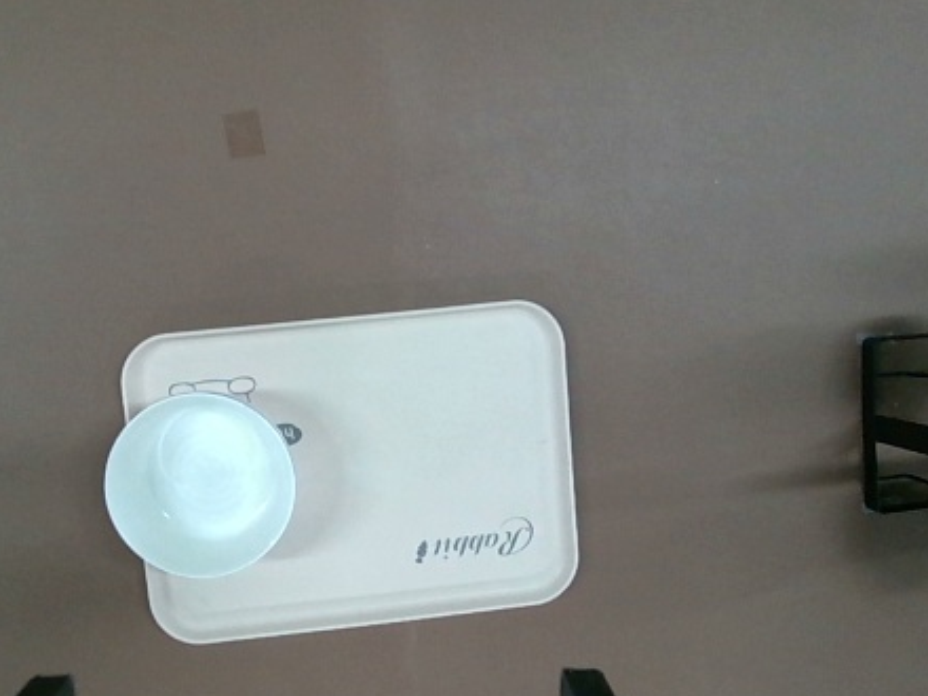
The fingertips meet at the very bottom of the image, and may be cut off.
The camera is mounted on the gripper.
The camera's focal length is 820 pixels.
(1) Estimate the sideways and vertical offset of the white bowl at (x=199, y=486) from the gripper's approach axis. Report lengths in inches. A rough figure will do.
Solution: The alignment correction needed for the white bowl at (x=199, y=486) in the tool frame is 4 inches to the left and 2 inches down.
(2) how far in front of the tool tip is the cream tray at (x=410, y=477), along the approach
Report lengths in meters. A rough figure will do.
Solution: Something like 0.42 meters.
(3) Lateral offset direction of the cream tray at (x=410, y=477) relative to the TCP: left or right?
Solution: The cream tray at (x=410, y=477)? right.
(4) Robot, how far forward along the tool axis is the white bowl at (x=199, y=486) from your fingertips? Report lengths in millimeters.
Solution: About 390 millimeters along the axis.
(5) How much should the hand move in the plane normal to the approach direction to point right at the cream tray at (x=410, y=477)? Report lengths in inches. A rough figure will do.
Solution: It's 1 inch to the right and 2 inches down in the gripper's frame.
